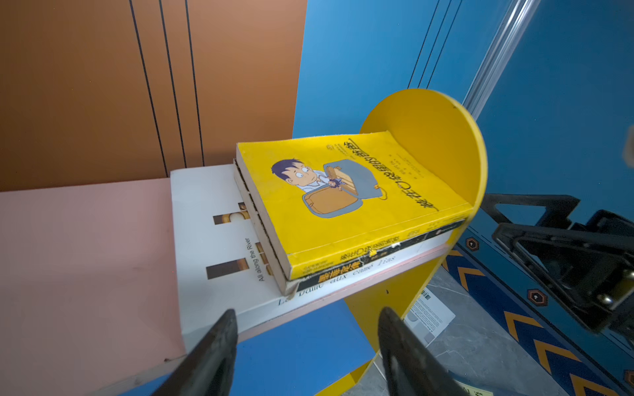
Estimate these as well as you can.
Q1. Estimate the camera's range to the black book seen at (x=336, y=272).
A1. 0.165 meters

Q2. please estimate depth for the white book seen at (x=205, y=212)
A2. 0.197 meters

Q3. What's the range from the camera to the point at (x=450, y=238)?
A3. 0.255 meters

Q4. Which one is closer up, the point at (x=137, y=195) or the point at (x=156, y=67)?
A4. The point at (x=137, y=195)

Q5. Depth-wise, how much farther is the point at (x=498, y=263) than the point at (x=405, y=68)?
A5. 0.133 meters

Q6. The point at (x=463, y=126) is how far from the camera?
A6. 0.231 meters

